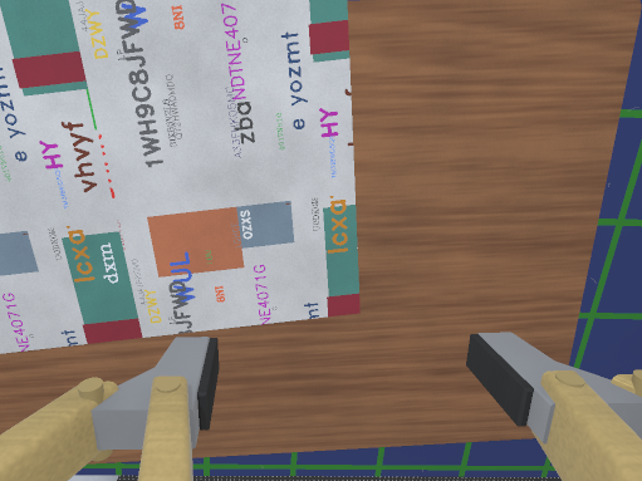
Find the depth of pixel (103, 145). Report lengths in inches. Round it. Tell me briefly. In camera coordinates, pixel (103, 145) has a depth of 7 inches.
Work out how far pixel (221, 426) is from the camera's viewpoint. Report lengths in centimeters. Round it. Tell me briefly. In camera coordinates, pixel (221, 426) has a depth of 24 centimeters.
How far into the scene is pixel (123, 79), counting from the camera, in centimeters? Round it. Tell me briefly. Relative to the camera, pixel (123, 79) sits at a depth of 18 centimeters.
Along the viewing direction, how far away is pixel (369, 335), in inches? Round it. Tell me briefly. Along the camera's viewing axis, pixel (369, 335) is 9 inches out.
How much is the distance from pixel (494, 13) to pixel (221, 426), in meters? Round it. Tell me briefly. Pixel (221, 426) lies at a distance from pixel (494, 13) of about 0.26 meters.
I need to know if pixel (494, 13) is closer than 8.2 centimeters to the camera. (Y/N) N.
